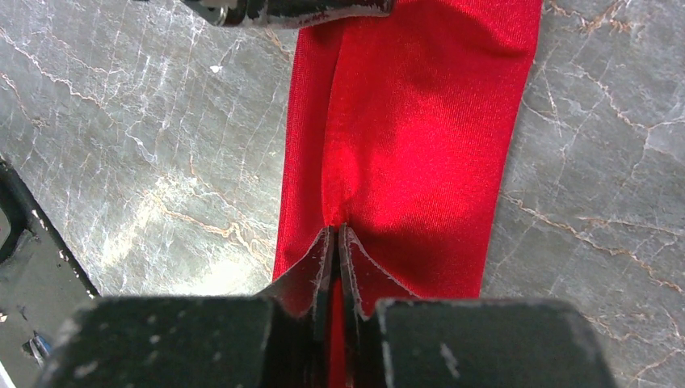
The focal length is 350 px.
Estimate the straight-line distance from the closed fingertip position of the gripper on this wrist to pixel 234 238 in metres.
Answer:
0.061

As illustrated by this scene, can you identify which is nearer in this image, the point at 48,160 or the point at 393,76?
the point at 393,76

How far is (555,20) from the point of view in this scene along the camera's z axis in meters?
0.122

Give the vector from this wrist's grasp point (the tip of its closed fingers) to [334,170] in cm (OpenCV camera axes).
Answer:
(-0.1, -2.7, 0.0)

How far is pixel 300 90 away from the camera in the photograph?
14.6 centimetres

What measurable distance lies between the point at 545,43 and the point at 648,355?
116 mm

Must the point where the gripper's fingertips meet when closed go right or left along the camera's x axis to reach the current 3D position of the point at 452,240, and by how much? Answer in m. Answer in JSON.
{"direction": "right", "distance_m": 0.045}

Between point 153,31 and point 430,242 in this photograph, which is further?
point 153,31

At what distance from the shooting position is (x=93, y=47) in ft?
0.660

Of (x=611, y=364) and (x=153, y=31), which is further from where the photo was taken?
(x=153, y=31)

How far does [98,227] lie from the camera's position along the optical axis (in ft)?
0.704

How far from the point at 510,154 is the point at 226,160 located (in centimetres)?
13.0

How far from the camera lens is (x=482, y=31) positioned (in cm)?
12.3

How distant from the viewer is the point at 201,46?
175 millimetres

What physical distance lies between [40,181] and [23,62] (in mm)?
77

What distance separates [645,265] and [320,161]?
0.124 meters

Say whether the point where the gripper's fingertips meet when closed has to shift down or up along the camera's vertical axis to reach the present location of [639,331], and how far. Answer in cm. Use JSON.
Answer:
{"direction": "down", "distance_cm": 3.1}

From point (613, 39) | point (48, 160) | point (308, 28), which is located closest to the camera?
point (613, 39)

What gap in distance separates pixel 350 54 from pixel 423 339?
5.12 inches

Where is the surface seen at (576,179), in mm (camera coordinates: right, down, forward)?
(85, -6, 124)

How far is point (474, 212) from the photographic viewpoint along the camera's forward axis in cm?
13.2

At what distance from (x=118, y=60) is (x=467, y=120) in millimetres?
191

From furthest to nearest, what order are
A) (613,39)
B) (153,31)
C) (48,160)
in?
(48,160) > (153,31) > (613,39)

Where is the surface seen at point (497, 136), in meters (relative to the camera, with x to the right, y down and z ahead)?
(0.057, -0.022, 0.127)

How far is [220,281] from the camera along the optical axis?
185 millimetres

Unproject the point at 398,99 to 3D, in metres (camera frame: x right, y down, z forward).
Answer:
(0.023, -0.038, 0.137)

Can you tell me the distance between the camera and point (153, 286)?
203mm
